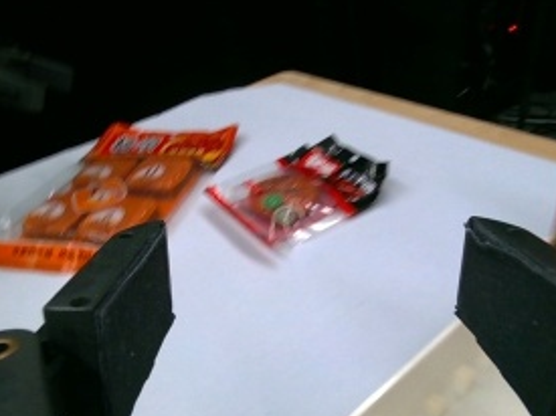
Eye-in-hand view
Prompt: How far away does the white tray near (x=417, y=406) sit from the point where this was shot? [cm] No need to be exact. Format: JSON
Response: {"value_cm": 21}

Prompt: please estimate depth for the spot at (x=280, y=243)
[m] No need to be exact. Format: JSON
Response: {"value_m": 0.37}

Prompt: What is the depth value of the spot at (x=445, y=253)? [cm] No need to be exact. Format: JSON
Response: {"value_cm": 34}

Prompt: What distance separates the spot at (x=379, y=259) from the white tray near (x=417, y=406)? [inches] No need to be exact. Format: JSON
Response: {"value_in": 5}

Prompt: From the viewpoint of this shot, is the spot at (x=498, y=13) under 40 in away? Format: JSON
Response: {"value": false}

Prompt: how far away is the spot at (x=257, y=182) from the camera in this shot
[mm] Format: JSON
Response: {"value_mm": 415}

